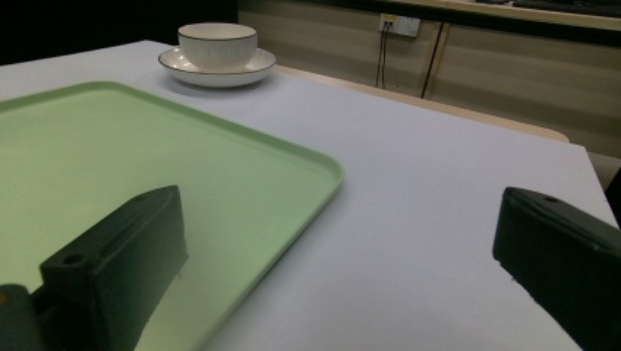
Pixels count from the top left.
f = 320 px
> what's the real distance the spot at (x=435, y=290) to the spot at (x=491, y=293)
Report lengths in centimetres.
roughly 3.6 cm
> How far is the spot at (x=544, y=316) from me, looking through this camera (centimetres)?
roughly 18.9 cm
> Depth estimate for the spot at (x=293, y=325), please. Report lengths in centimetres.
roughly 17.6 cm
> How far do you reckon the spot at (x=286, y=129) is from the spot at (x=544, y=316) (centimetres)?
roughly 28.4 cm
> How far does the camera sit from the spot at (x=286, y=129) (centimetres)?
roughly 37.2 cm
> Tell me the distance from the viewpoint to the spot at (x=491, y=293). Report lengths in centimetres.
roughly 20.2 cm
